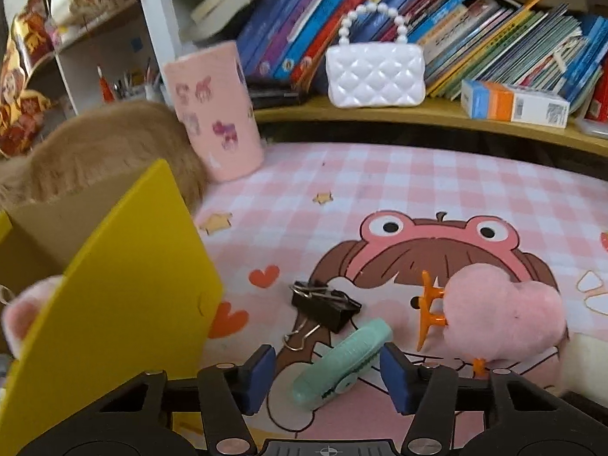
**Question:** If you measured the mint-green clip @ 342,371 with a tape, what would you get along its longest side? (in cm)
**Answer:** 6.9 cm

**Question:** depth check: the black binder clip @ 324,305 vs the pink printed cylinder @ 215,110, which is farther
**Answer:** The pink printed cylinder

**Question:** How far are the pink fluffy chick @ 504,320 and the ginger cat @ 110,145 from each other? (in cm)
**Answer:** 41.9 cm

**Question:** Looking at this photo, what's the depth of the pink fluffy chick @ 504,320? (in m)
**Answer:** 0.154 m

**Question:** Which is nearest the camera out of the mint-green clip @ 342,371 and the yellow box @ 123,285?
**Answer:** The yellow box

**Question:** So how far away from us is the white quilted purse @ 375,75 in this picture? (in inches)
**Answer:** 13.8 in

